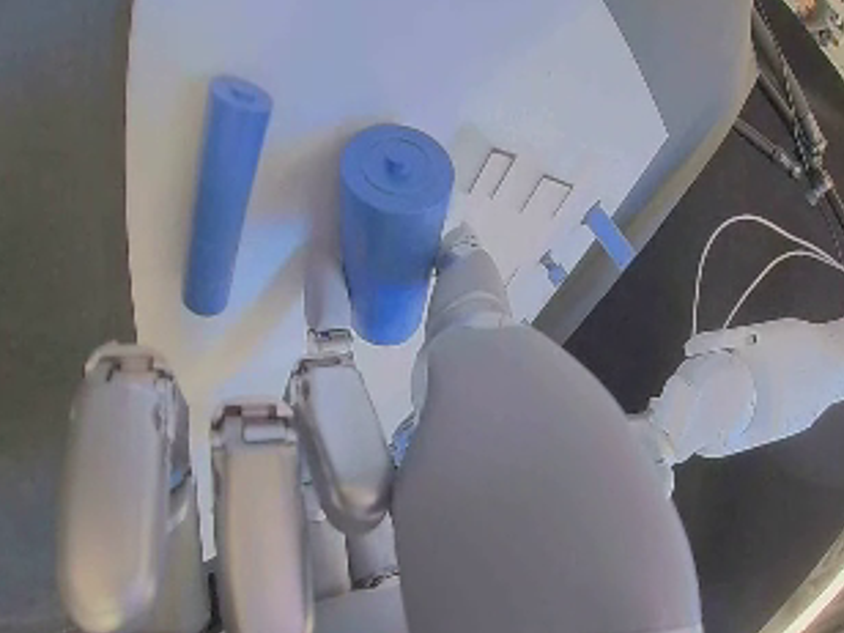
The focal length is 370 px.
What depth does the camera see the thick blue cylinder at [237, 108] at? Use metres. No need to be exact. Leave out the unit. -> 0.06
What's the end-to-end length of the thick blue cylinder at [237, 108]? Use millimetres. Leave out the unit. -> 49
